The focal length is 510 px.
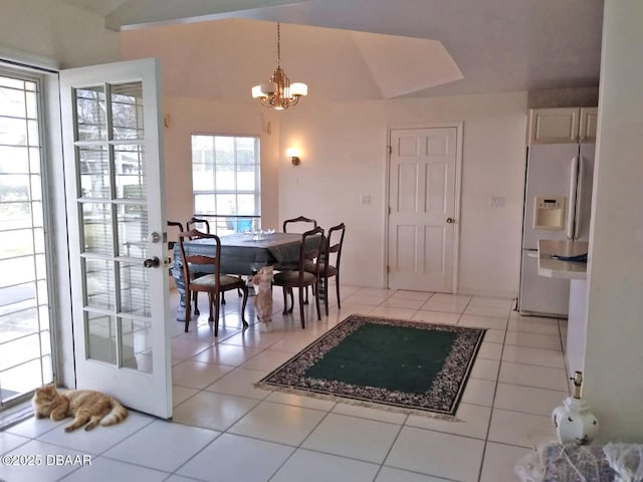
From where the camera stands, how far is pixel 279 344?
13.8 ft

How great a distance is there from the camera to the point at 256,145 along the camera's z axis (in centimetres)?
677

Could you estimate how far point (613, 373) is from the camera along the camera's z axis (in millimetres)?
2377

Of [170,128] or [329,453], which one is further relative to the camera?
[170,128]

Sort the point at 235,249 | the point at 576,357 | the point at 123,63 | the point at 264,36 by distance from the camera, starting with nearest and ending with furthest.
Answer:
the point at 123,63 < the point at 576,357 < the point at 235,249 < the point at 264,36

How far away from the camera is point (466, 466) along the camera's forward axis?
2.38 m

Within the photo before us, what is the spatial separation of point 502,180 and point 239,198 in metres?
3.32

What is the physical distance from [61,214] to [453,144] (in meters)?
4.38

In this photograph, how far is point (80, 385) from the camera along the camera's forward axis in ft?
10.1

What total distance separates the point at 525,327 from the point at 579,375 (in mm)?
2485

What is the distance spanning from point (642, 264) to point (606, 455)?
853mm

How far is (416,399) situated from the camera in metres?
3.13

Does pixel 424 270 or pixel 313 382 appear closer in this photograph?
pixel 313 382

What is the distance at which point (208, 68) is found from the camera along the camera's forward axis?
592 centimetres

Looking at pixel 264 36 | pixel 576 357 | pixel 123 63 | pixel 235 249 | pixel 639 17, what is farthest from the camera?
pixel 264 36

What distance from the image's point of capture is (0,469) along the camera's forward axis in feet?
7.73

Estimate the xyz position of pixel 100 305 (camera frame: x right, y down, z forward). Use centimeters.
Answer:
(-130, 38, 298)

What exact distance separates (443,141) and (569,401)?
4.12 metres

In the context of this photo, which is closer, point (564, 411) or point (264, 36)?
point (564, 411)

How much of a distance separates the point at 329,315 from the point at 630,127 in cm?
341

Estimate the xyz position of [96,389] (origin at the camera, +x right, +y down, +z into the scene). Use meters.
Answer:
(-1.34, 0.89, 3.02)

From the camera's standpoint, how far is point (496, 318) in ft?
16.5

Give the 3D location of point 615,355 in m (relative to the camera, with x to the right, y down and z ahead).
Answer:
(1.38, 0.54, 2.37)
